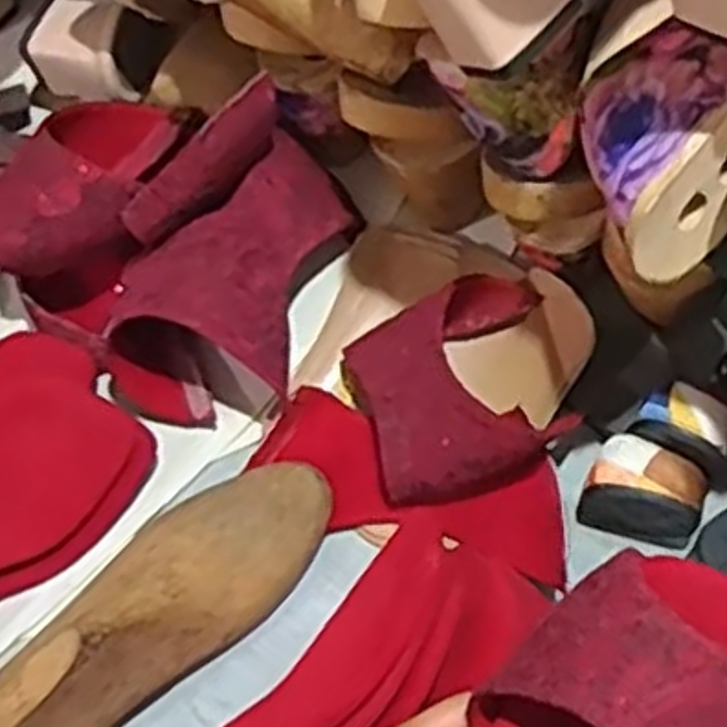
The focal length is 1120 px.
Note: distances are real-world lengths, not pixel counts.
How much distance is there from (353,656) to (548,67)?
295 mm

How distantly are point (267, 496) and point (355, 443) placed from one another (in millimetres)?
62

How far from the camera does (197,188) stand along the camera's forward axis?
61.4cm

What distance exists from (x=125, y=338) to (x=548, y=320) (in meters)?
0.246

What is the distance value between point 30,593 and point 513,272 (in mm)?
329

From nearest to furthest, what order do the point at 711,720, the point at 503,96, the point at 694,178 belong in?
the point at 711,720
the point at 694,178
the point at 503,96

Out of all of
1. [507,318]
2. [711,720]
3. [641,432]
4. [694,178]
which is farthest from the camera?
[507,318]

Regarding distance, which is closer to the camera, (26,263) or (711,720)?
(711,720)

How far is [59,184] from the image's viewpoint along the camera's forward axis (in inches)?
24.56

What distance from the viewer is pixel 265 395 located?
25.77 inches

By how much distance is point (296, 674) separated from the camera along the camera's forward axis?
569mm

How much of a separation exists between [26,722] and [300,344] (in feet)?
0.830

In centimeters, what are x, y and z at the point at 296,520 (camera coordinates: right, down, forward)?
(-3.5, 8.4, 59.9)

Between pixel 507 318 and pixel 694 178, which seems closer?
pixel 694 178

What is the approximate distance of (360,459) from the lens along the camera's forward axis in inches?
24.97

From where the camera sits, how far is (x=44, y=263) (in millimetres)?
650

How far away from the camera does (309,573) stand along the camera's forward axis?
61.4 cm

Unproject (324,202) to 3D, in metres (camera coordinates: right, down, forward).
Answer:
(-0.022, -0.094, 0.659)

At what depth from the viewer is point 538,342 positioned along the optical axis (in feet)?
2.075

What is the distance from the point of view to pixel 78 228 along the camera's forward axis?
0.638 meters

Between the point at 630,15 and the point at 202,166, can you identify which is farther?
the point at 202,166

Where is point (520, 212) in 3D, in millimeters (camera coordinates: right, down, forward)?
(82, -79, 576)

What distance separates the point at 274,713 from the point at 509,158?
0.298 metres
